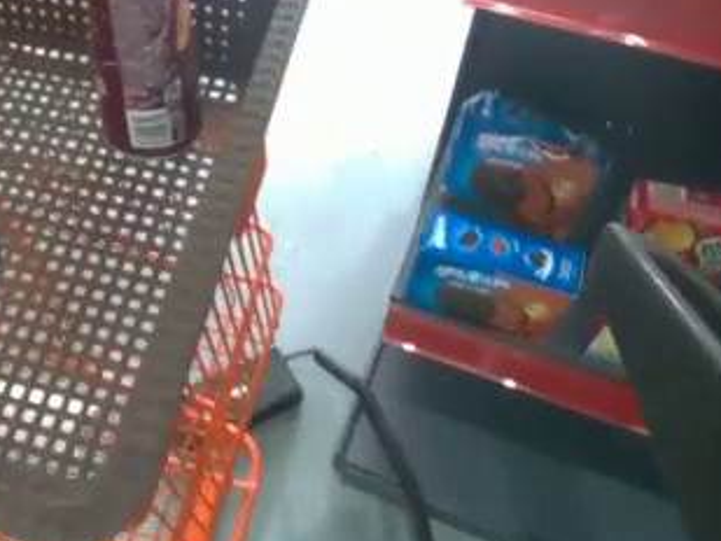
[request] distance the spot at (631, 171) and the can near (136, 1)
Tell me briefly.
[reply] 54.5cm
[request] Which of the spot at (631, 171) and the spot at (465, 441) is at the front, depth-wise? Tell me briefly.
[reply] That would be the spot at (631, 171).
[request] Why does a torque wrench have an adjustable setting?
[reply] It lets you tighten a bolt to a chosen torque without overtightening it.
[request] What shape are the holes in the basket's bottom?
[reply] The holes are roughly square.
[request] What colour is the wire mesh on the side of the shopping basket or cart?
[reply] Orange
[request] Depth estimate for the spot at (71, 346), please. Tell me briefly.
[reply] Looks like 40.2cm.
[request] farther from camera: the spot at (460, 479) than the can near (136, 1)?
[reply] yes
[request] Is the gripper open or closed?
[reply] Can't tell from this view
